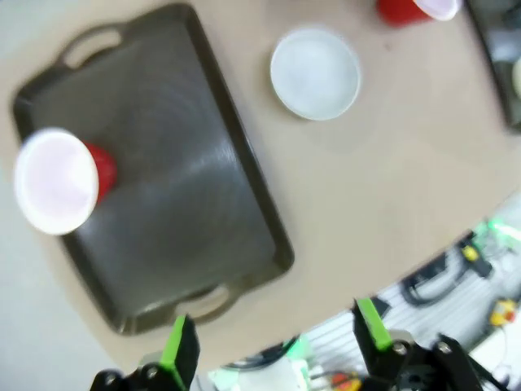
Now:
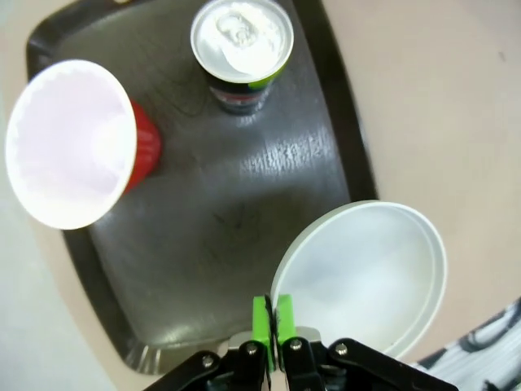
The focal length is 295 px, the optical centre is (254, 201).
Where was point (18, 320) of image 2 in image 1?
[30, 312]
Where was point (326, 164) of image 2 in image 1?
[230, 165]
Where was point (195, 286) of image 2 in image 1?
[153, 262]
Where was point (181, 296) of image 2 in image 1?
[144, 271]
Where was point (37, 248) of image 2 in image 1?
[40, 252]
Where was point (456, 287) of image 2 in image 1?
[365, 247]
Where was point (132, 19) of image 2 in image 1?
[84, 80]
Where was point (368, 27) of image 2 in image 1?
[254, 56]
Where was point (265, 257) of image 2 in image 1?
[198, 236]
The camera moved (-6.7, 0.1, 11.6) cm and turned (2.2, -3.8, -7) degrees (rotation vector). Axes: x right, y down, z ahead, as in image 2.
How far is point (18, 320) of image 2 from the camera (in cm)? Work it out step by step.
Same point in image 1: (30, 312)
Lens distortion: too large to triangulate
Depth by eye ≈ 27.0 cm
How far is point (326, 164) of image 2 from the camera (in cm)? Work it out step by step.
Same point in image 1: (230, 165)
Lens distortion: small
Without the rotation = (230, 165) rotated by (-2.2, 3.8, 7) degrees = (253, 175)
Disparity in x = 253 - 326 = -73 px
Pixels from centre = 253 - 254 = -1 px
Depth = (focal length · move right - pixels from centre · move ahead) / disparity = (295 · (-6.7) - (-1) · 11.6) / (-73) = (-1976.5 - (-11.6)) / (-73) = -1964.9 / (-73) = 26.9 cm
